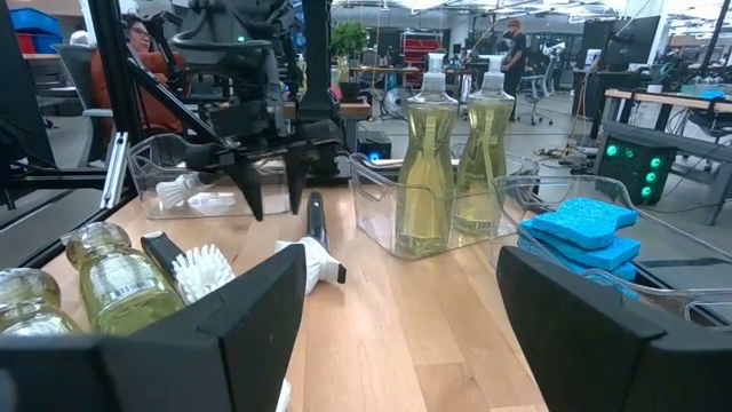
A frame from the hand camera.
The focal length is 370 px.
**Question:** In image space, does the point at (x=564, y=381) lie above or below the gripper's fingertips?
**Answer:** In the image, the point at (x=564, y=381) is below the gripper's fingertips.

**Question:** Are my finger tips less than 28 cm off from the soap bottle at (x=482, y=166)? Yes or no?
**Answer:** no

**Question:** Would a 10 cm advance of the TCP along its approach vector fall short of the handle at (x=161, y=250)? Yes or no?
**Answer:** yes

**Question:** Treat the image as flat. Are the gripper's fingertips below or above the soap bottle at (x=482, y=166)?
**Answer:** The gripper's fingertips appear below the soap bottle at (x=482, y=166) in the image.

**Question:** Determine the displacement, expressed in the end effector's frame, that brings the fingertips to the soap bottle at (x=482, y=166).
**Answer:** Shift 0.151 m to the right, 0.074 m down and 0.414 m forward.

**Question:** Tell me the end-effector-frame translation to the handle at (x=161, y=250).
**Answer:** The TCP reaches the handle at (x=161, y=250) after a tool-frame translation of 0.229 m to the left, 0.125 m down and 0.255 m forward.

